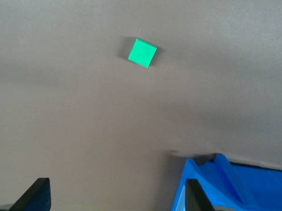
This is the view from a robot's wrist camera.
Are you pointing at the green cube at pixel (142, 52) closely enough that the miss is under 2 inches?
No
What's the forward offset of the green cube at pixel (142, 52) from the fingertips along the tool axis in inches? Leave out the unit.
8.6
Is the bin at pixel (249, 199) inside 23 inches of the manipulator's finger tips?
Yes
